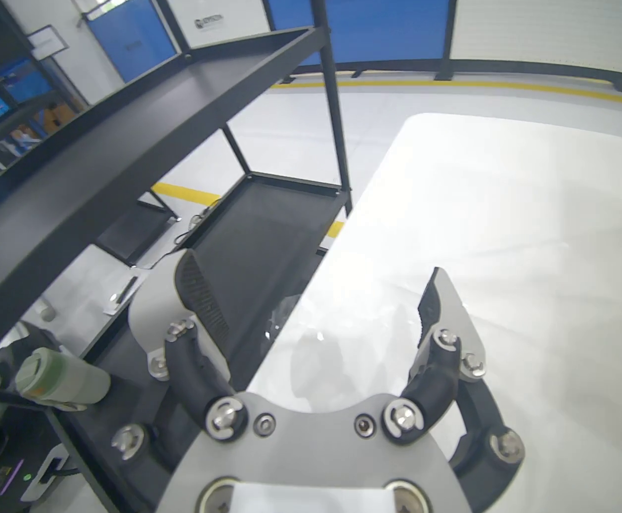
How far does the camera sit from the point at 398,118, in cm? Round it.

157 cm

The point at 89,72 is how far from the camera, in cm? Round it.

267 cm

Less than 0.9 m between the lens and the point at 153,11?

no

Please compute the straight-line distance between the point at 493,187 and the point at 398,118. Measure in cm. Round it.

163 cm

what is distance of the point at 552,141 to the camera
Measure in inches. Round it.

10 in

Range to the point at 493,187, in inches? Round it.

9 in

